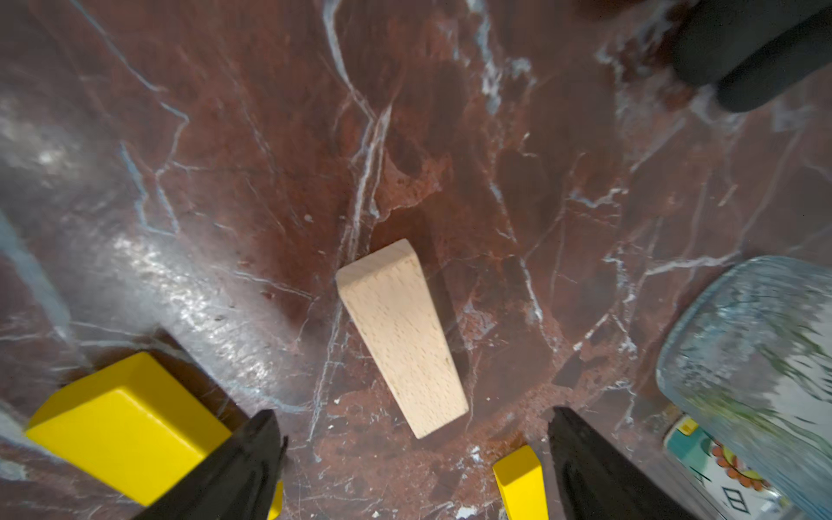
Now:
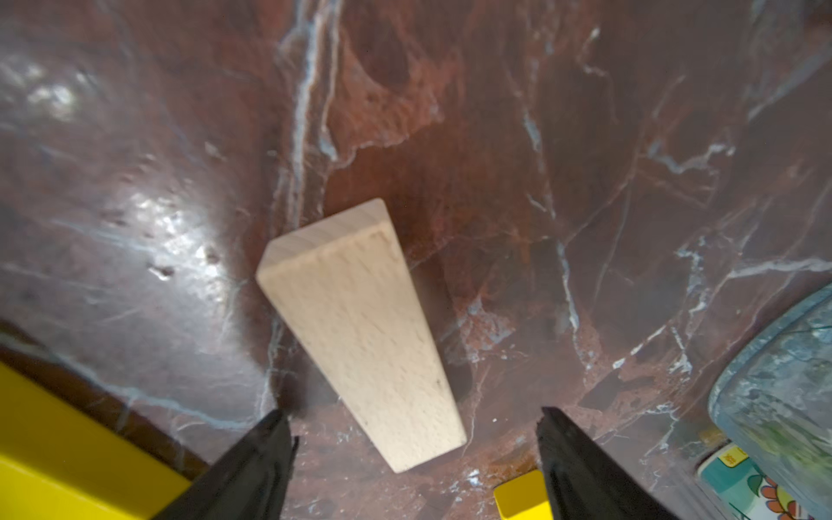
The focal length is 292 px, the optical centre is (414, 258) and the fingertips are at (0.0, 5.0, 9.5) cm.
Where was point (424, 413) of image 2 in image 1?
[438, 385]
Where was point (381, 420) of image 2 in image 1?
[408, 391]
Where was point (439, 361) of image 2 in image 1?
[446, 345]
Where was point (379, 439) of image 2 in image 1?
[406, 408]
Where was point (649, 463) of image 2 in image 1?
[620, 437]
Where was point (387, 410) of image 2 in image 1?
[412, 383]
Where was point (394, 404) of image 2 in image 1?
[417, 377]
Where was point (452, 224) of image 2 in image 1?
[449, 251]
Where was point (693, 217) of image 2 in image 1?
[610, 235]
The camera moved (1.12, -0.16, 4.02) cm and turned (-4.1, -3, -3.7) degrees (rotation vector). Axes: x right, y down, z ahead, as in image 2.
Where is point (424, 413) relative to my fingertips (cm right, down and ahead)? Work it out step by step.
Same point in image 1: (438, 385)
Lens distortion: small
Without the rotation = (438, 385) rotated by (4.1, 3, 3.7) degrees = (445, 363)
Parallax in y = 363 - 413 = -50 px
Pixels from centre = 363 - 258 = 105 px
Depth = (focal length * move down - pixels from centre * move ahead) / parallax = (292 * (-0.16) - 105 * 4.02) / (-50) = (-46.72 - 422.1) / (-50) = -468.82 / (-50) = 9.4 cm
Right of the camera: about 0.3 cm
Down from the camera: about 4.7 cm
From the fingertips = (right, down, depth) - fingertips = (0.3, 4.7, 9.4) - (0.0, 5.0, 9.5) = (0.3, -0.3, -0.1) cm
Between the fingers? yes
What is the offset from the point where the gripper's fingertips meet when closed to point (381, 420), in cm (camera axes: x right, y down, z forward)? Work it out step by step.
Same point in image 1: (408, 391)
Lens distortion: small
Without the rotation = (408, 391) rotated by (4.1, 3, 3.7) degrees = (416, 366)
Parallax in y = 366 - 420 = -54 px
Pixels from centre = 366 - 258 = 108 px
Depth = (focal length * move down - pixels from centre * move ahead) / parallax = (292 * (-0.16) - 108 * 4.02) / (-54) = (-46.72 - 434.16) / (-54) = -480.88 / (-54) = 8.9 cm
Right of the camera: about -1.0 cm
Down from the camera: about 4.6 cm
From the fingertips = (right, down, depth) - fingertips = (-1.0, 4.6, 8.9) - (0.0, 5.0, 9.5) = (-1.0, -0.4, -0.6) cm
Between the fingers? yes
